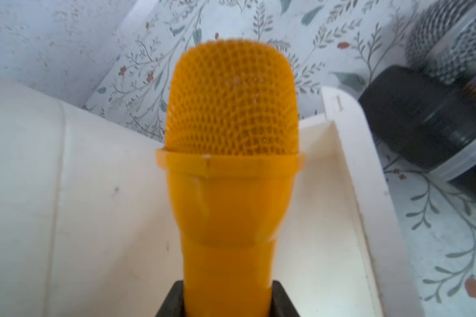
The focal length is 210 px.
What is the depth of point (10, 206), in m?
0.074
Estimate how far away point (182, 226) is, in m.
0.068
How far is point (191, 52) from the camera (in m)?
0.064
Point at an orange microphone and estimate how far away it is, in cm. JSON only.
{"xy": [230, 159], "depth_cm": 5.6}
